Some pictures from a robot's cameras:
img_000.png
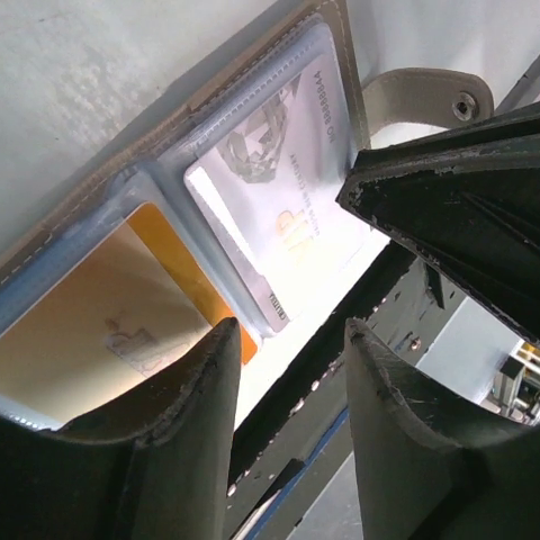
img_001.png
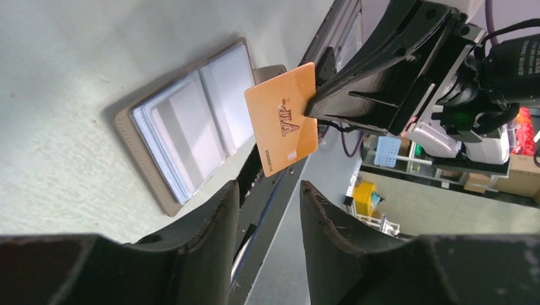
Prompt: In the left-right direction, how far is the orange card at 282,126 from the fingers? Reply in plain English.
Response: From here, 1.0 cm to the right.

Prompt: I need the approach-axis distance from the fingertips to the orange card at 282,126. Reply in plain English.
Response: Approximately 6.2 cm.

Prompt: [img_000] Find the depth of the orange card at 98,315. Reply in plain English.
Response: I'd say 11.8 cm.

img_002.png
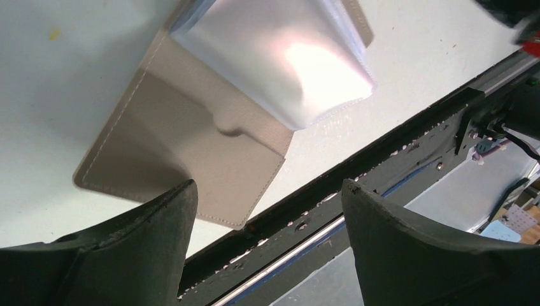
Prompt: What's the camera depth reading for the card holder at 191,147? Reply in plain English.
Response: The camera is 15.7 cm from the card holder at 191,147.

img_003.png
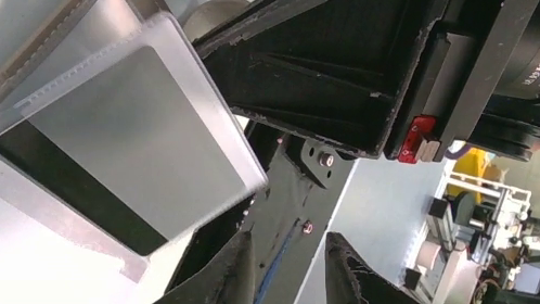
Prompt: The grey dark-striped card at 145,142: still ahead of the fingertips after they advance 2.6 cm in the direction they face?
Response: Yes

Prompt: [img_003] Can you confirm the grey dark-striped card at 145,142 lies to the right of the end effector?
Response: No

